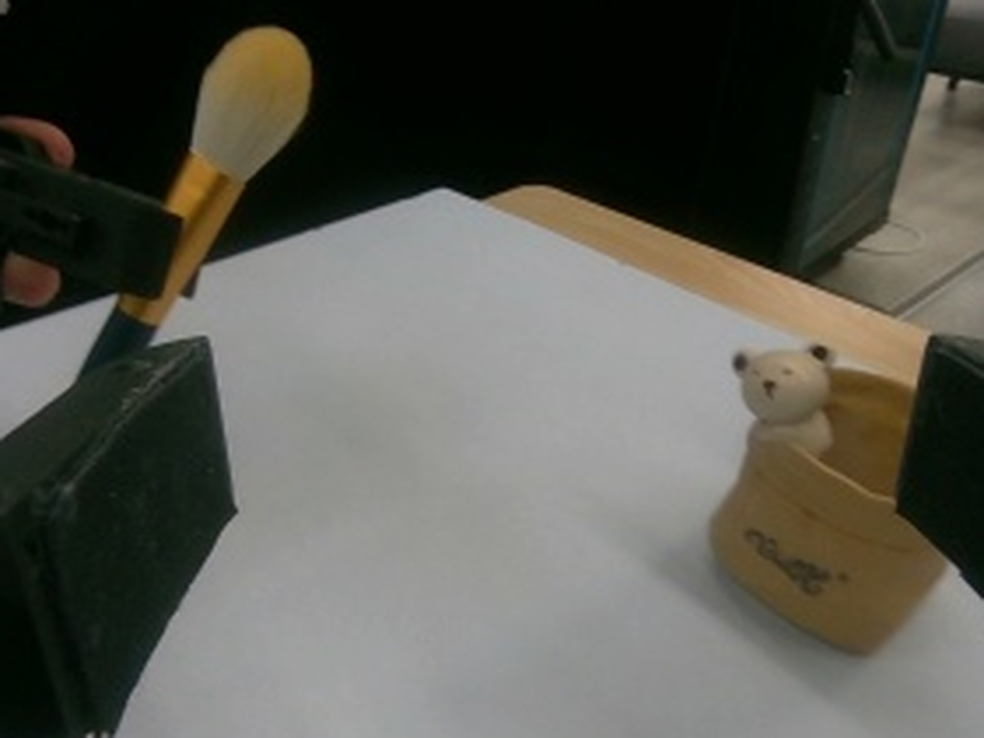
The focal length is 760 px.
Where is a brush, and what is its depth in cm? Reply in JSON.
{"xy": [246, 89], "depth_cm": 18.5}
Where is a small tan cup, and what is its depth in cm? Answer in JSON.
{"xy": [824, 550], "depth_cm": 25.5}
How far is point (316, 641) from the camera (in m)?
0.284
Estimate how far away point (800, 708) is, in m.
0.260
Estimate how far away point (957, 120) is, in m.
3.148
